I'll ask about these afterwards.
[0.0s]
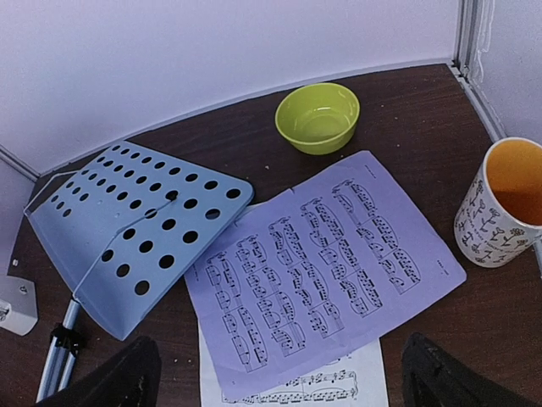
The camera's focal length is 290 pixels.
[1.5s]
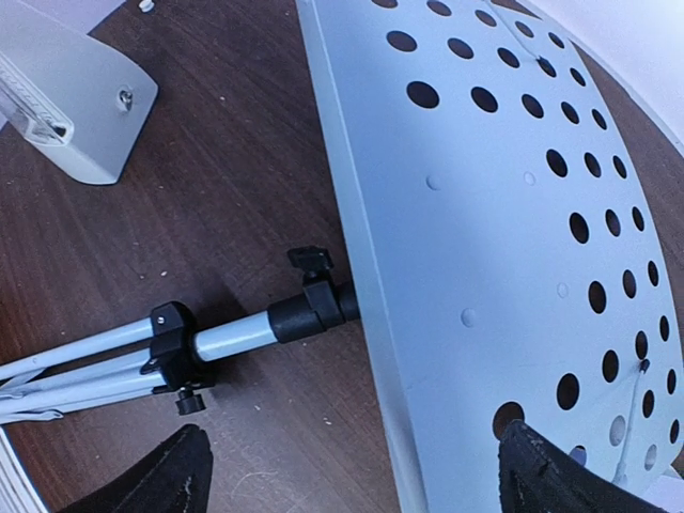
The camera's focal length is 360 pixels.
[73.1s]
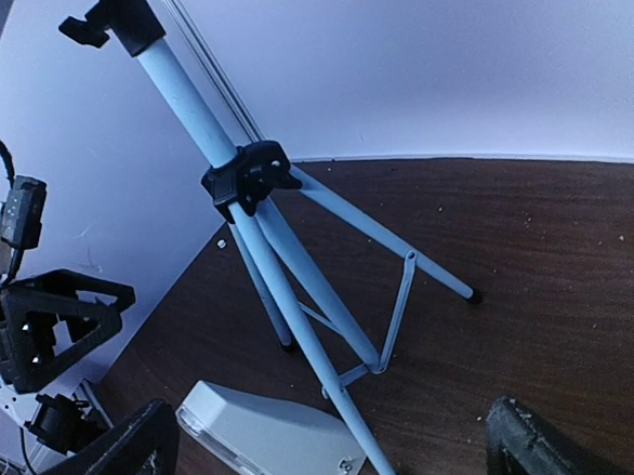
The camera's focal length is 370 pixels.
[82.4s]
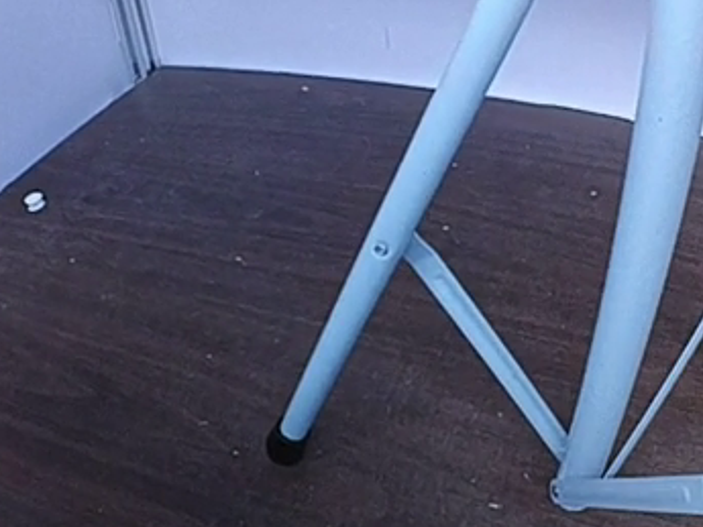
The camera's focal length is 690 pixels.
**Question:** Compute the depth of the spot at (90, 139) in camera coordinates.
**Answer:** 0.64m

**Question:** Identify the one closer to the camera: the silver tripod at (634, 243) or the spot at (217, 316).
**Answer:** the silver tripod at (634, 243)

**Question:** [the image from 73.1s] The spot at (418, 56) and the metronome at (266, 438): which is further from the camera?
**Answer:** the spot at (418, 56)

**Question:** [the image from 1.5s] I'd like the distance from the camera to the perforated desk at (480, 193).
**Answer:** 0.17m

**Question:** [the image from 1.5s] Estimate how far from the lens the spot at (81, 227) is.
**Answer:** 0.27m

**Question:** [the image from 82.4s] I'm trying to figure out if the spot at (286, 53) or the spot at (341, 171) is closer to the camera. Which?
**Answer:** the spot at (341, 171)

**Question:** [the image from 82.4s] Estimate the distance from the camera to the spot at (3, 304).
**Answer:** 0.45m

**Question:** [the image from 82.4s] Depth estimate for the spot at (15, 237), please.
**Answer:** 0.52m

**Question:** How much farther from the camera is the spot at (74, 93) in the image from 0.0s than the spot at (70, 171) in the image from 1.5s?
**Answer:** 0.23m

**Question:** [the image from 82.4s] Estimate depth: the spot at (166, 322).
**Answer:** 0.43m

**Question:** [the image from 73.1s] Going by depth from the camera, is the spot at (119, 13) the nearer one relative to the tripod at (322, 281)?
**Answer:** yes

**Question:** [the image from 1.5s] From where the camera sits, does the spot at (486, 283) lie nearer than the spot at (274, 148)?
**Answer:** yes

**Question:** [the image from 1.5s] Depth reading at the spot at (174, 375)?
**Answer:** 0.18m

